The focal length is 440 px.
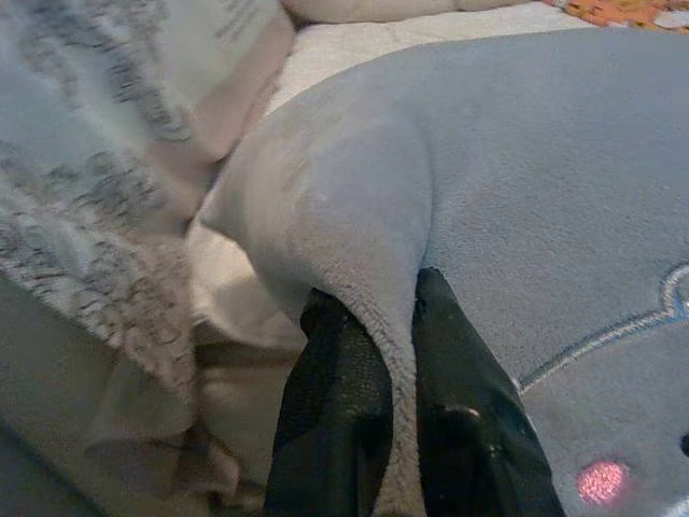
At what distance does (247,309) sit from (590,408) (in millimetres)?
333

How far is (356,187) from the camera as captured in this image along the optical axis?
0.290 ft

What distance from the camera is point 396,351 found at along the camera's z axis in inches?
2.53

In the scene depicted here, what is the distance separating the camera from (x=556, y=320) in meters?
0.100

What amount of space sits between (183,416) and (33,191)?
18.8cm

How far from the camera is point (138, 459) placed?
0.369 metres

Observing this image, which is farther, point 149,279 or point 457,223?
point 149,279

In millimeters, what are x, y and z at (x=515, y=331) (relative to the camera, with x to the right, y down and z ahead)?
(38, 16, 100)

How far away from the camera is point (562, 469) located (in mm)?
91

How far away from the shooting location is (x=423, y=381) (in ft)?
0.203

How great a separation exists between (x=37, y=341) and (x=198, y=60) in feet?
1.411

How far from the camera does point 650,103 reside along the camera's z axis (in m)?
0.127

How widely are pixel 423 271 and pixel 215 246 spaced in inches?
15.43

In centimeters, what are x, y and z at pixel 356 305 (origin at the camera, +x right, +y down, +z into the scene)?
(0.1, 0.7, 6.8)

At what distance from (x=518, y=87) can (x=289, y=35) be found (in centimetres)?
102.7

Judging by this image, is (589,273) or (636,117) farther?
(636,117)

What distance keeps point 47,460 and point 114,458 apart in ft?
0.322

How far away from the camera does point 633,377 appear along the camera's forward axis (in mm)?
96

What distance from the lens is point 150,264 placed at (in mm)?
338

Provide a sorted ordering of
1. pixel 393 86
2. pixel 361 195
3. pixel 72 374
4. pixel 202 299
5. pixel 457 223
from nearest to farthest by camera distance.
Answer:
pixel 361 195 → pixel 457 223 → pixel 393 86 → pixel 72 374 → pixel 202 299

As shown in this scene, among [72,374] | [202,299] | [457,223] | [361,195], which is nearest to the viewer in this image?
[361,195]

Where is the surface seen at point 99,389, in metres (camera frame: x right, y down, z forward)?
(-0.176, 0.091, 0.313)

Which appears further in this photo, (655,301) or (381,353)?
(655,301)
